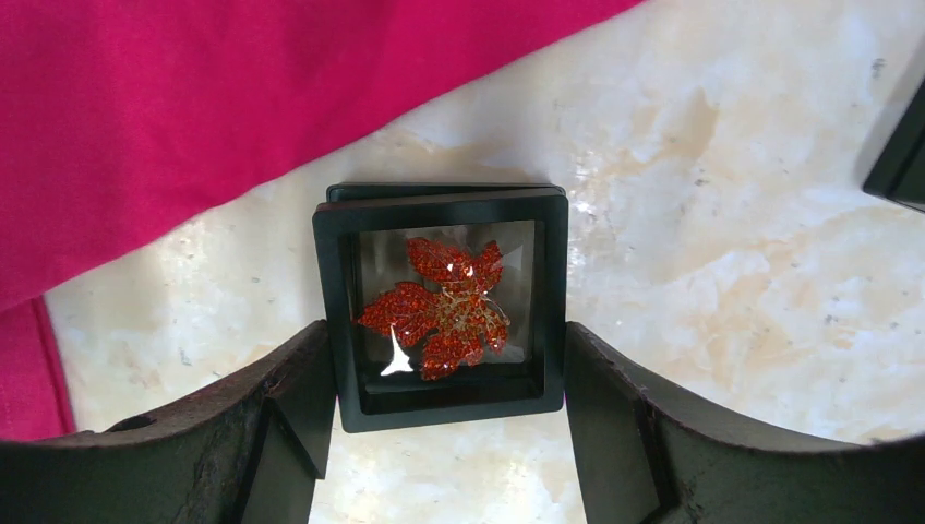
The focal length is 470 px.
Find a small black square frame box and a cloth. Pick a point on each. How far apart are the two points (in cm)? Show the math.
Small black square frame box: pixel (389, 226), depth ≈ 12.4 cm
Cloth: pixel (175, 100), depth ≈ 13.4 cm
Difference across the image ≈ 7.3 cm
Depth difference = 13.4 − 12.4 = 1.0 cm
Distance = √(difference across the image² + depth difference²) = √(7.3² + 1.0²) = 7.4 cm
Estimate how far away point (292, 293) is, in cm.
15.6
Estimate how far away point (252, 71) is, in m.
0.132
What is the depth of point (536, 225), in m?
0.137
